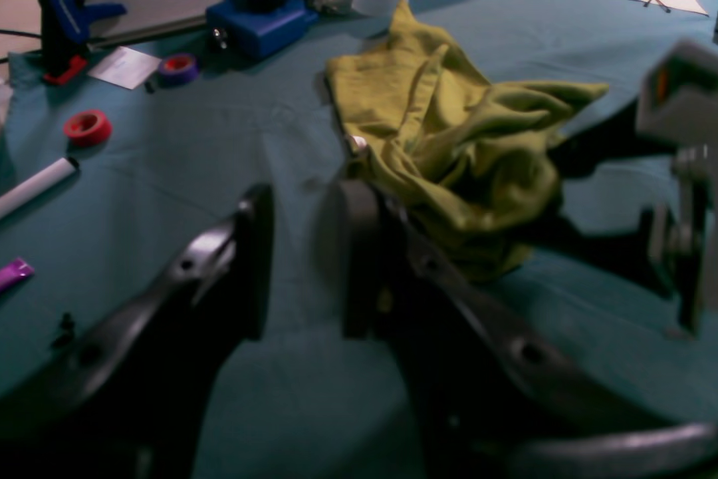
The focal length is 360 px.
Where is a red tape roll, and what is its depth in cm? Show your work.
Pixel: (88, 128)
Edges: (67, 137), (108, 120)
Span in pixels = √((108 − 67)² + (137 − 120)²) = 44 px
Actual span ≈ 4.7 cm
Distance = focal length × actual span ÷ span in pixels = 360 × 4.7 ÷ 44 = 38.5 cm
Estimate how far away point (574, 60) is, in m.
0.414
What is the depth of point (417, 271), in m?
0.081
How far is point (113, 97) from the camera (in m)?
0.463
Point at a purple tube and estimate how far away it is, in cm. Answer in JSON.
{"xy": [16, 271], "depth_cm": 30.7}
